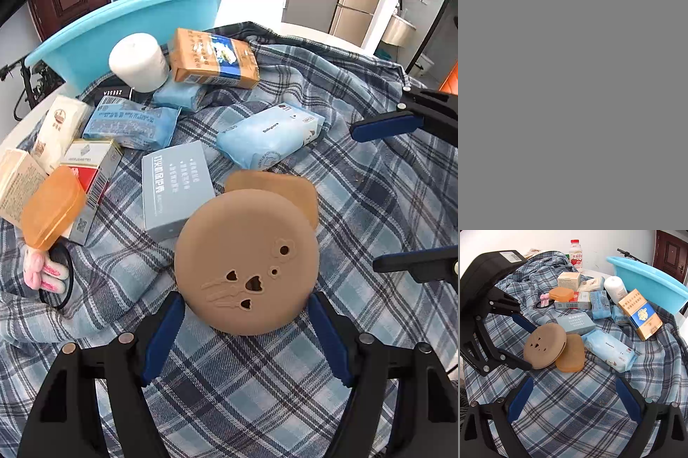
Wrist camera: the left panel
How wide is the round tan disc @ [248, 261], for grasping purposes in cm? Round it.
8 cm
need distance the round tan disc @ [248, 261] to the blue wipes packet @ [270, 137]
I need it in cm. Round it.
9 cm
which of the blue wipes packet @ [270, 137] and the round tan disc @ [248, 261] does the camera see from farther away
the blue wipes packet
